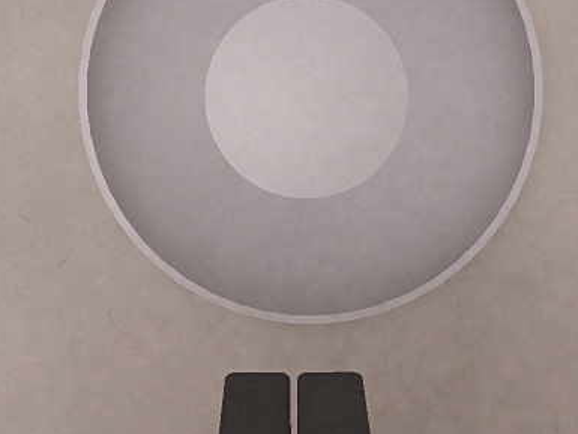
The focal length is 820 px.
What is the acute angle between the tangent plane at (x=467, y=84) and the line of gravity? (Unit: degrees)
44°
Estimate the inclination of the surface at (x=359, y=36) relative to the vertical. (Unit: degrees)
90°
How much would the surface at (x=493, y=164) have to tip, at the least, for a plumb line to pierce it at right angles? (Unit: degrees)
64°
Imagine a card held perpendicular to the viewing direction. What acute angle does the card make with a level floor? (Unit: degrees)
7°
